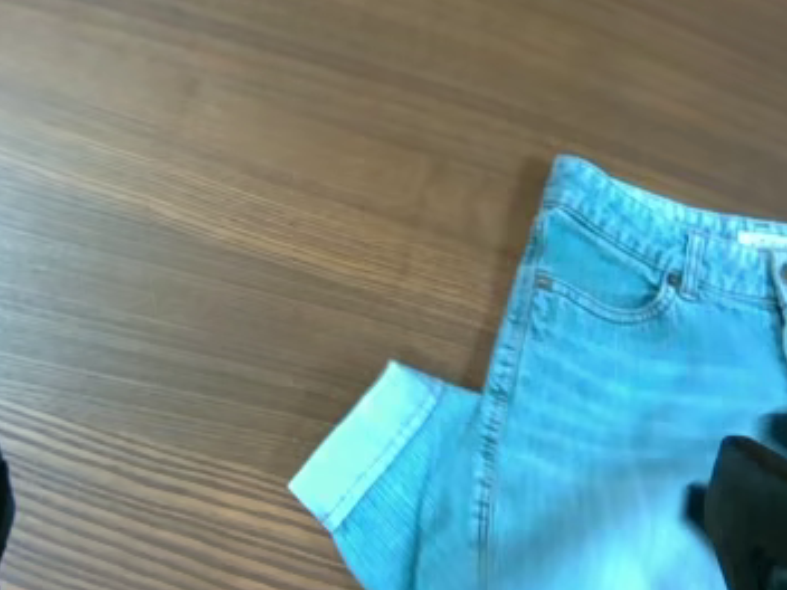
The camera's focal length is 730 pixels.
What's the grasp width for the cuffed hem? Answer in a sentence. To grasp the cuffed hem, the gripper must open about 3.4 cm.
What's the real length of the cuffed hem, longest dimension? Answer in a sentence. The longest visible dimension of the cuffed hem is 9.7 cm.
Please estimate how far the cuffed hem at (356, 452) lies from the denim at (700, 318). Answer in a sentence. The direct distance between the cuffed hem at (356, 452) and the denim at (700, 318) works out to 25.8 cm.
